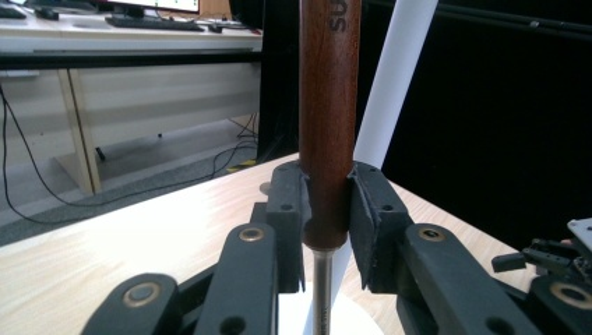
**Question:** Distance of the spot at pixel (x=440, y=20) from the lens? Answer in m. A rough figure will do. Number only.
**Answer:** 1.1

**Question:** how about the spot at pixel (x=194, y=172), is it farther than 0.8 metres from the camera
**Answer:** yes

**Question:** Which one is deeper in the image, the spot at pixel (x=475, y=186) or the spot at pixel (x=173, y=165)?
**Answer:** spot at pixel (x=173, y=165)

